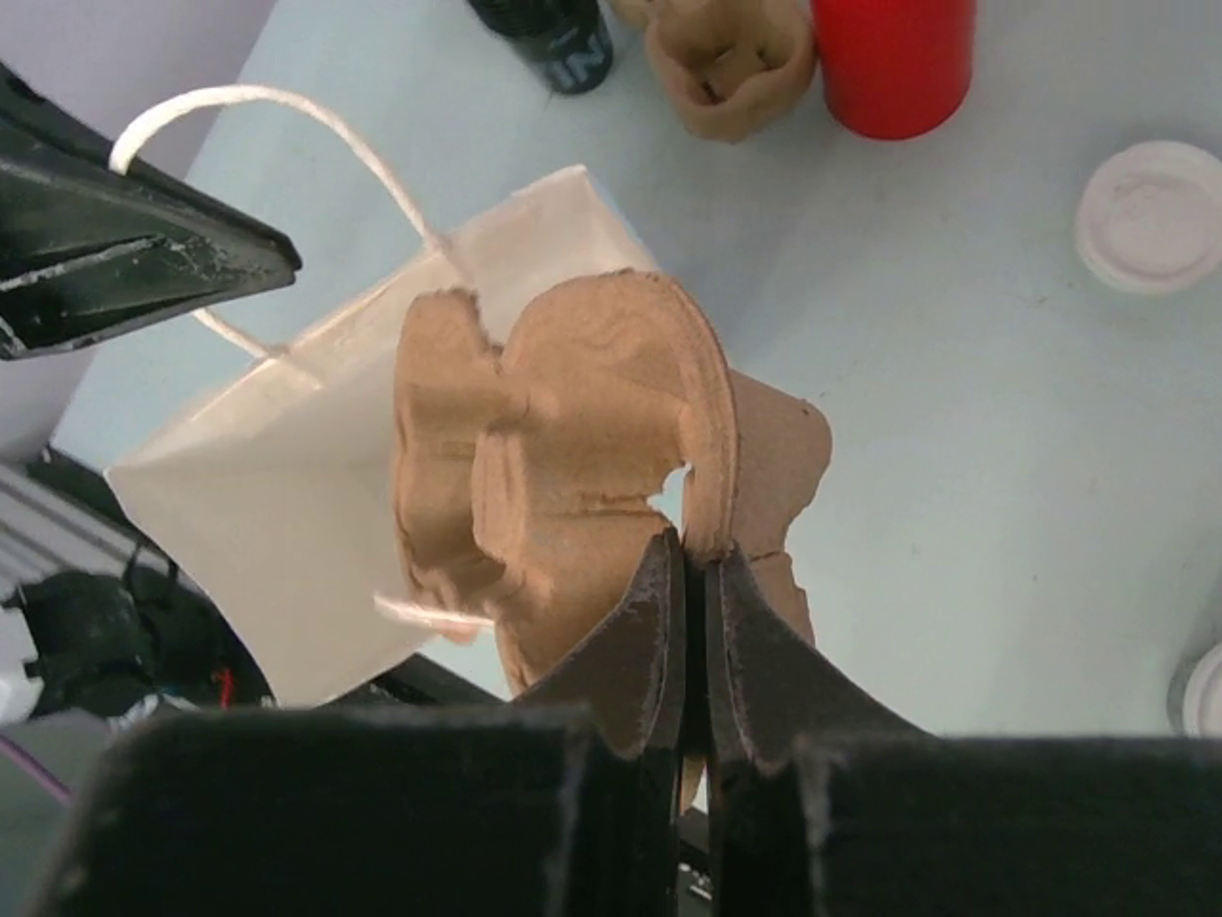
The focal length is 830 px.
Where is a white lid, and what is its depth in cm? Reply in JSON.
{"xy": [1161, 199], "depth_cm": 51.0}
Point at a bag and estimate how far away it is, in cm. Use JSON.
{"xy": [251, 486], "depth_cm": 30.5}
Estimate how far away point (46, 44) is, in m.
0.66
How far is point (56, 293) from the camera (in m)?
0.25
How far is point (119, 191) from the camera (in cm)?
23.1
